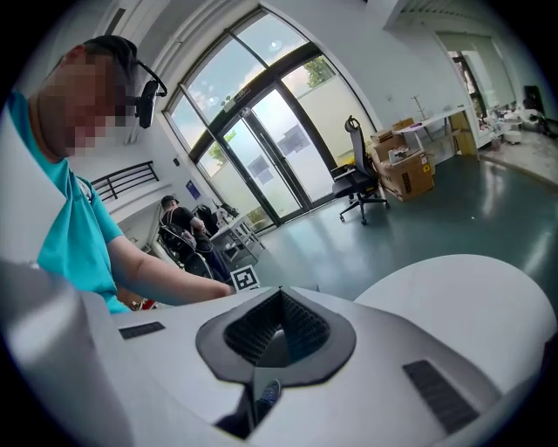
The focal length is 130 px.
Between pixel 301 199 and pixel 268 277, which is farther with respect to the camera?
pixel 301 199

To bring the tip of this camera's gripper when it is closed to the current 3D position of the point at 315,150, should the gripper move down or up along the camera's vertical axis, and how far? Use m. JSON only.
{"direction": "up", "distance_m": 1.357}

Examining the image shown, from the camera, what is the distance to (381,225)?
1.284 metres

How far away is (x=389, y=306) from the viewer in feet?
0.673

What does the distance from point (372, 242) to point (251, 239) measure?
1996 mm

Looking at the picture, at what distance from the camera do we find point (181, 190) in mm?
3036

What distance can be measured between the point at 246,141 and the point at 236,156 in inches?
15.45

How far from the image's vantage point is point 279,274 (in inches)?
66.13

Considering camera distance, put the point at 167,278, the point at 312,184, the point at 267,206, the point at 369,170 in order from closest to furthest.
1. the point at 167,278
2. the point at 369,170
3. the point at 312,184
4. the point at 267,206

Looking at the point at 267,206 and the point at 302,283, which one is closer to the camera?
the point at 302,283

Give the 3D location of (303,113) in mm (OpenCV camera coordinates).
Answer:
(391, -1895, 1901)

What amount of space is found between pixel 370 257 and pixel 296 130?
2.296 metres

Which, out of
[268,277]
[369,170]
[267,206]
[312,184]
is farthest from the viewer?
[267,206]

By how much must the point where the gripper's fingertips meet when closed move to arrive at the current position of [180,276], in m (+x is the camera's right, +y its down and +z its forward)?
(-0.267, 0.095, 0.189)

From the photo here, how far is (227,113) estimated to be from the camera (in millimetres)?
2132

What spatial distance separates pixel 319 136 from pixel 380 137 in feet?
3.348

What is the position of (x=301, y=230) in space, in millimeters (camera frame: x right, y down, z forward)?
(359, 145, 2363)

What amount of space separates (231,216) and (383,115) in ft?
11.036

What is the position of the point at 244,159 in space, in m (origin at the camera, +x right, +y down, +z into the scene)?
(-0.783, -1.336, 2.610)

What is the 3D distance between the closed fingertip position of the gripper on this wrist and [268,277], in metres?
1.820

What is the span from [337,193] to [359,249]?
27.24 inches

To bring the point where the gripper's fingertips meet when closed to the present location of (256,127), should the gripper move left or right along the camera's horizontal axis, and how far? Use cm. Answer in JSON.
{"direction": "left", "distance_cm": 46.8}

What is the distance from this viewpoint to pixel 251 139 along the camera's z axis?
93.25 inches

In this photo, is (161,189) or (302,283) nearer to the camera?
(302,283)

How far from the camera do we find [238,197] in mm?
3115

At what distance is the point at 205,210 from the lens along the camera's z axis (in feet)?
9.234

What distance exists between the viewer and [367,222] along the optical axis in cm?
147.4
